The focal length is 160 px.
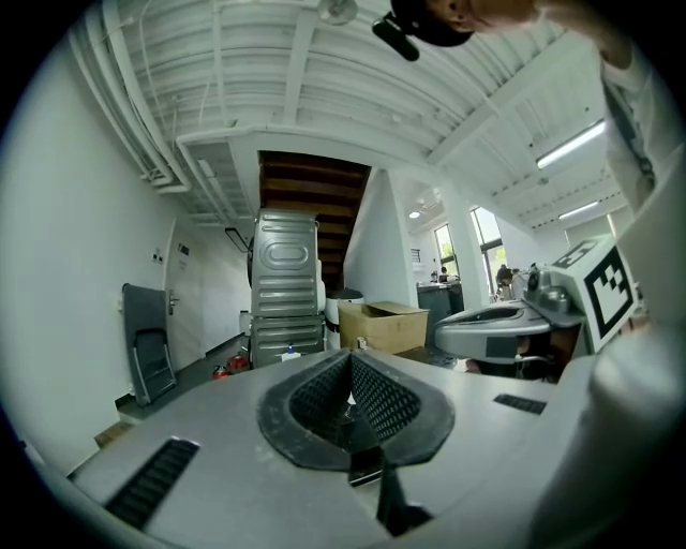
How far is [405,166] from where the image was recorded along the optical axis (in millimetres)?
1509

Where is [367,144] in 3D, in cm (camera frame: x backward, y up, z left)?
(-124.7, 118.9, -19.0)

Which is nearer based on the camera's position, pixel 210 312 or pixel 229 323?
pixel 210 312

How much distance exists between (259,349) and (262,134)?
1.66 meters

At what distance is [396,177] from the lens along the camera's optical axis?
1.59 meters

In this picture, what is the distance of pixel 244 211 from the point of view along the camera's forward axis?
2262 millimetres

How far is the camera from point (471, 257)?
150.0cm

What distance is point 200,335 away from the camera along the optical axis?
211.8 centimetres

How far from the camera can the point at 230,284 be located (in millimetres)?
3472

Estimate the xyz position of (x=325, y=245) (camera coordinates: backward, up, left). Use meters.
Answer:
(-2.335, 0.420, 0.308)

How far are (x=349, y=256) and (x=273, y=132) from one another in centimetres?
192.8

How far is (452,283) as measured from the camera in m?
1.74

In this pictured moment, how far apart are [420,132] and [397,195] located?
2.522 ft

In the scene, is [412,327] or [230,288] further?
[230,288]

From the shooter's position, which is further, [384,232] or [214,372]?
[384,232]

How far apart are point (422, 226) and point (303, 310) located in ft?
21.88

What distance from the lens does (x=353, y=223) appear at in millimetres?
2143

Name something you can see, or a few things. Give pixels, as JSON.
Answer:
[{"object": "bottle", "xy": [287, 353]}]
